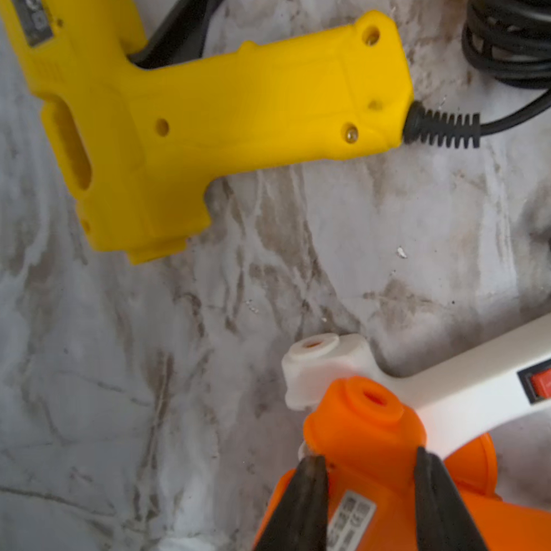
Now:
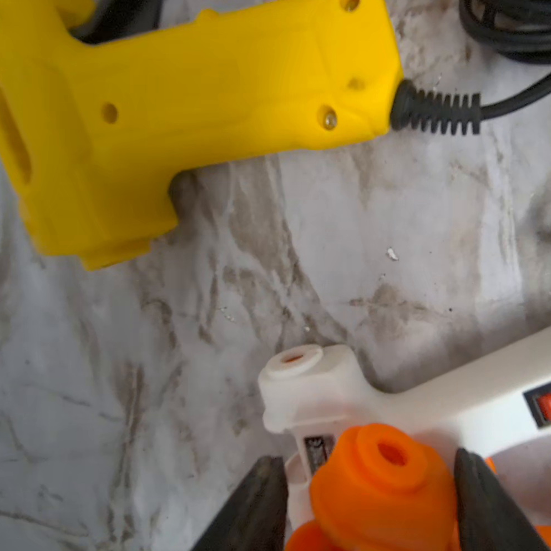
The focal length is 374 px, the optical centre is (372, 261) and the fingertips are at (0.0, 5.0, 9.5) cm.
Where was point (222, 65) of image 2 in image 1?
[260, 88]
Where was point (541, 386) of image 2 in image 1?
[532, 366]
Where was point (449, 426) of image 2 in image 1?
[450, 403]
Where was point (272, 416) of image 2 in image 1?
[294, 395]
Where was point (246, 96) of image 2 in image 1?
[279, 115]
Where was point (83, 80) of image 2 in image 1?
[139, 99]
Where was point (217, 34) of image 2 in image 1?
[256, 63]
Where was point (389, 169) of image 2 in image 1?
[400, 177]
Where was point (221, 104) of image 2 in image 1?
[258, 121]
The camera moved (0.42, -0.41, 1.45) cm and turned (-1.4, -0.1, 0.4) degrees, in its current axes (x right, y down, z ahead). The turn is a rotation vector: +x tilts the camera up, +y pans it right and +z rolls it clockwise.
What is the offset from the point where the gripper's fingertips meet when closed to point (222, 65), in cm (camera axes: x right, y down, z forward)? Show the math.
In image 1: (260, 88)
Lens distortion: small
Corrected for the turn = (260, 88) rotated by (1.4, 0.1, -0.4) degrees = (258, 78)
Parallax in x = 258 − 222 = 36 px
Pixels from centre = 258 − 372 = -114 px
Depth = (focal length × move right − pixels from centre × move ahead) ÷ parallax = (374 × 0.42 − (-114) × 1.45) ÷ 36 = (157.08 − (-165.3)) ÷ 36 = 322.38 ÷ 36 = 9.0 cm
Right of the camera ≈ -3.6 cm
Down from the camera ≈ -4.4 cm
Offset = (right, down, depth) − fingertips = (-3.6, -4.4, 9.0) − (0.0, 5.0, 9.5) = (-3.6, -9.4, -0.5) cm
If I closed now, would that point be between the fingertips? no
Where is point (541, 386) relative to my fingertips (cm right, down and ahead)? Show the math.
In image 1: (532, 366)
Lens distortion: small
Corrected for the turn = (532, 366) rotated by (1.4, 0.1, -0.4) degrees = (532, 355)
Parallax in y = 355 − 386 = -31 px
Pixels from centre = 355 − 261 = 94 px
Depth = (focal length × move down − pixels from centre × move ahead) ÷ parallax = (374 × (-0.41) − 94 × 1.45) ÷ (-31) = (-153.34 − 136.3) ÷ (-31) = -289.64 ÷ (-31) = 9.3 cm
Right of the camera ≈ 4.2 cm
Down from the camera ≈ 2.9 cm
Offset = (right, down, depth) − fingertips = (4.2, 2.9, 9.3) − (0.0, 5.0, 9.5) = (4.2, -2.1, -0.2) cm
If I closed now, would that point be between the fingertips? no
